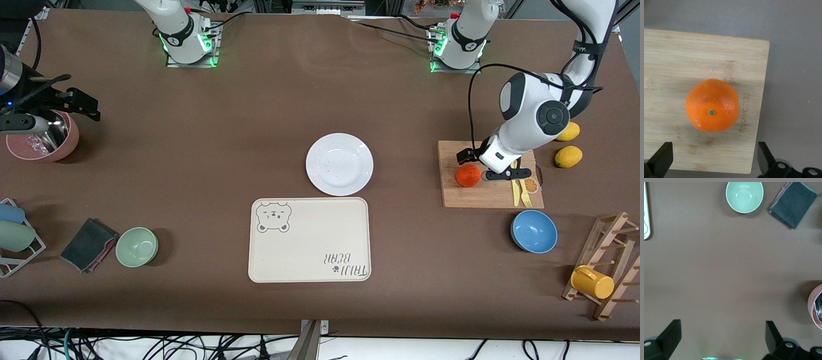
Q: Check whether the distance from the camera to the spot at pixel (698, 43) exceeds 10 centimeters. Return a boolean.
A: true
Q: Let me know whether the cutting board at (678, 66) is farther from the camera than 14 centimeters. Return a boolean.
A: true
Q: Tell me the distance from the viewpoint to the spot at pixel (651, 145). I need it in centimeters.
A: 24.0 centimeters
Q: Next: depth of the spot at pixel (694, 149) minus depth of the spot at pixel (650, 61). I need it in centimeters.
A: 3.7 centimeters
Q: Give the depth of the spot at pixel (730, 138) relative to the camera. I need it in centimeters.
A: 24.9 centimeters
